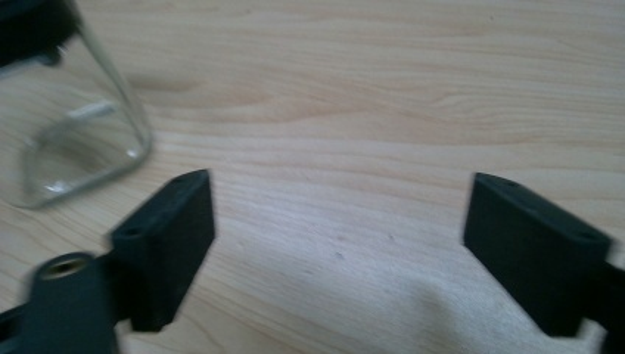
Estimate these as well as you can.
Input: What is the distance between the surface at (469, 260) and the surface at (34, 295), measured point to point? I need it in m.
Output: about 0.133 meters
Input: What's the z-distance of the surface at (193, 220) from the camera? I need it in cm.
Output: about 8.0 centimeters
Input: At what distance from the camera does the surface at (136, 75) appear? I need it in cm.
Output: about 22.5 centimeters
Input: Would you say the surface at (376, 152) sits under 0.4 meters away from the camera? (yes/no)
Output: yes
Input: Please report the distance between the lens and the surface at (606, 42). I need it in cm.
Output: about 20.4 centimeters
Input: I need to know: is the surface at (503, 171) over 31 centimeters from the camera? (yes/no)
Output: no
